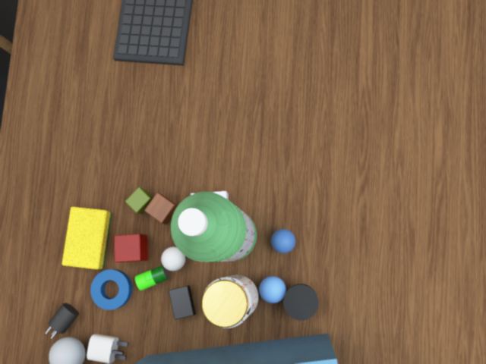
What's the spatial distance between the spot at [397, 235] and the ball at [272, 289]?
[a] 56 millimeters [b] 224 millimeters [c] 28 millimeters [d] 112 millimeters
b
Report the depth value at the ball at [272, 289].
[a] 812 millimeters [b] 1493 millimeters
a
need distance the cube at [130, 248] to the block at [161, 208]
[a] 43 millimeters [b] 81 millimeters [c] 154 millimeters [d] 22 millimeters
b
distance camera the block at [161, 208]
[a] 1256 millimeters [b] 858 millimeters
b
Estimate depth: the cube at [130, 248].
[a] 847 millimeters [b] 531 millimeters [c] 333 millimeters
a
